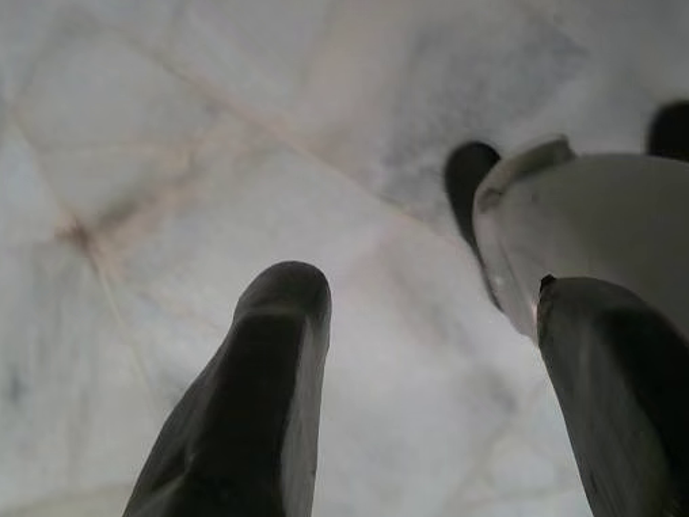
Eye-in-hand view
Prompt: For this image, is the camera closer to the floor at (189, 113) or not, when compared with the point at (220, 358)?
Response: no

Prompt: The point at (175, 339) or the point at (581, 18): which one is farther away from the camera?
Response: the point at (175, 339)

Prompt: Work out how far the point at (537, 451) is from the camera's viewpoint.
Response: 0.649 meters

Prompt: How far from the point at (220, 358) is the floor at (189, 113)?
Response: 0.580 meters

